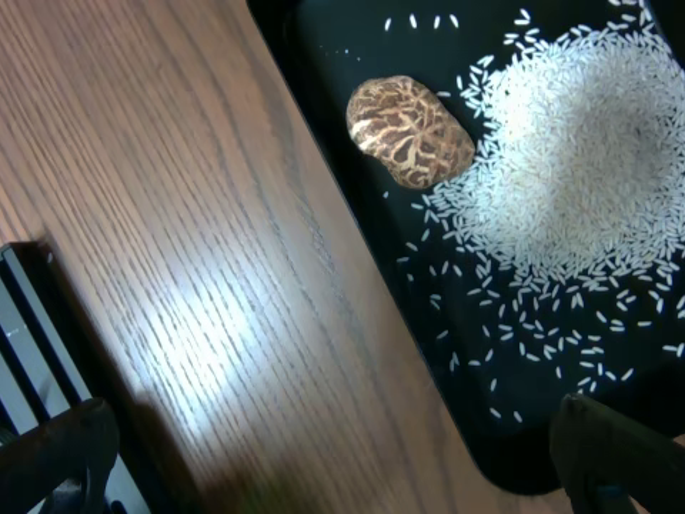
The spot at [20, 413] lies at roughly 23.7 centimeters from the camera.
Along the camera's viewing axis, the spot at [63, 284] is 25.4 centimeters out.
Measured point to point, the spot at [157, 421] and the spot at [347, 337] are 11.6 centimeters apart.
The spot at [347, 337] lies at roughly 24.7 centimeters from the camera.
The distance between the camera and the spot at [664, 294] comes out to 23.4 centimeters.
